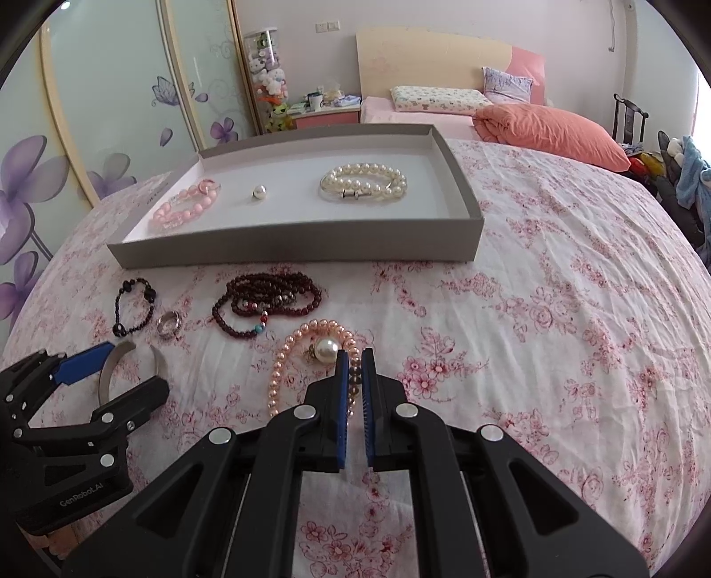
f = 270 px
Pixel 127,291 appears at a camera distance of 18.4 cm.
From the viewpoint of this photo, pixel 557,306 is 13.9 cm away.
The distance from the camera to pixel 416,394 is 12.0 cm.
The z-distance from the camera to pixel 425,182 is 23.7 cm.
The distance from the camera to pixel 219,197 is 26.4 cm.
